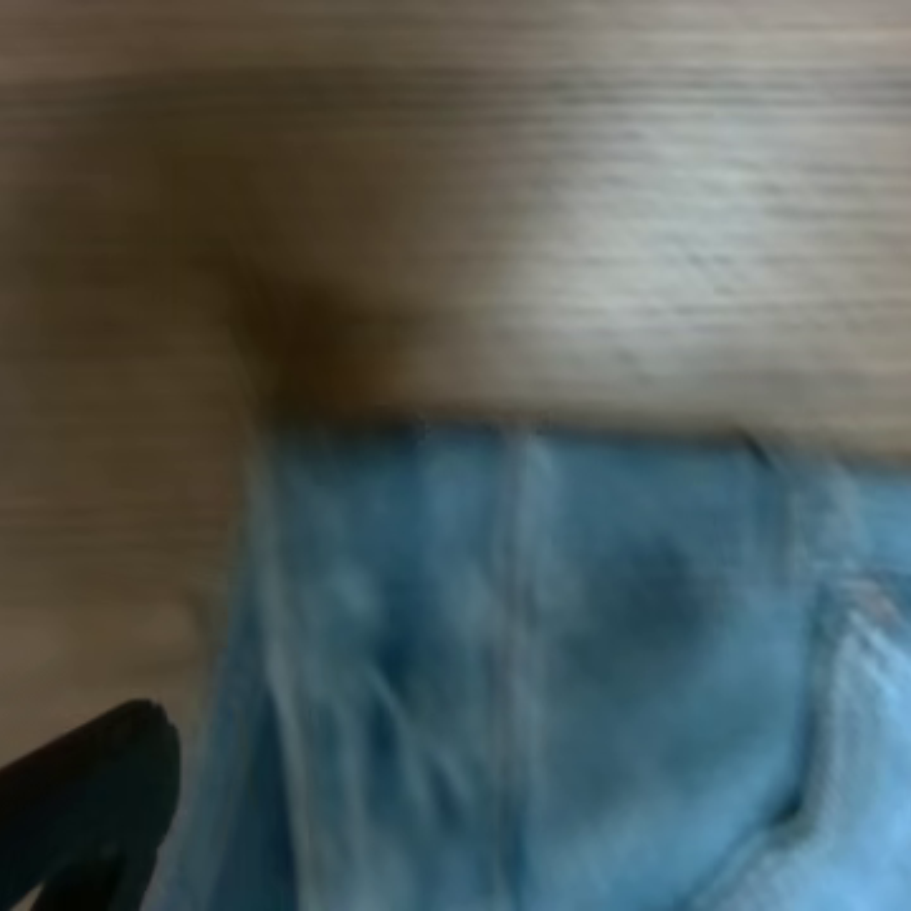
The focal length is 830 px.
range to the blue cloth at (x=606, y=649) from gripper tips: 0.067 meters
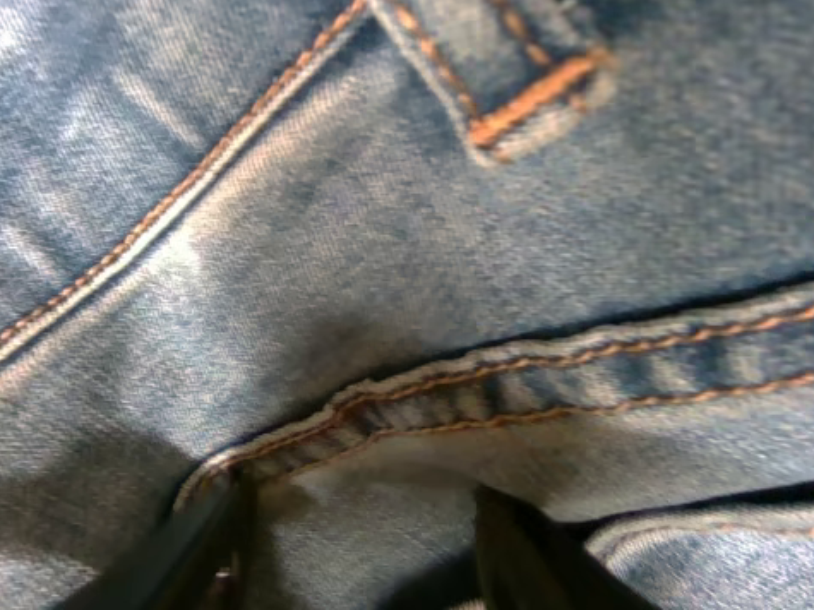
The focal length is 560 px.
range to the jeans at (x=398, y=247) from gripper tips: 0.047 meters
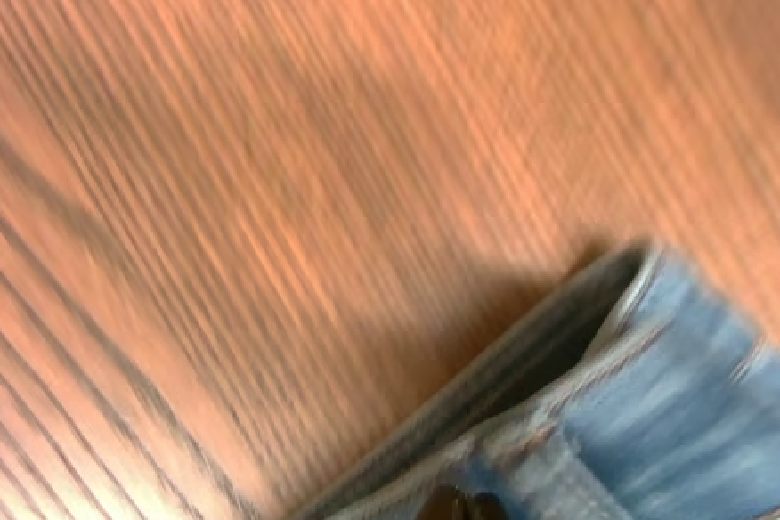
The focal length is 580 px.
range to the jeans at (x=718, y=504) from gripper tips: 0.093 meters
